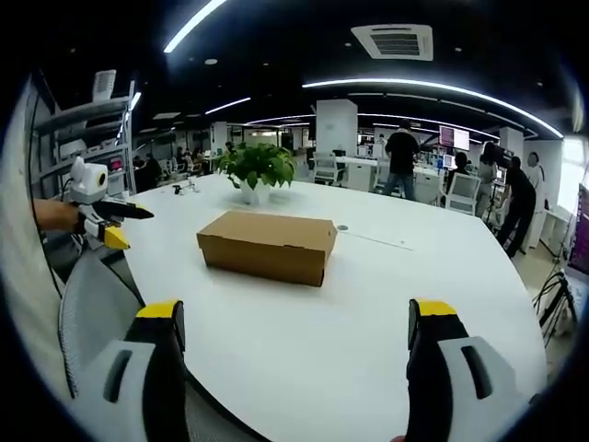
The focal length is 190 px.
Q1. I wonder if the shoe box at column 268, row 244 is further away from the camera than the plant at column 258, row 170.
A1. nope

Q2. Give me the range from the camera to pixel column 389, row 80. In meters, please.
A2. 2.85 meters

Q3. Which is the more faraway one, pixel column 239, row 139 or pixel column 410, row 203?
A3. pixel column 239, row 139

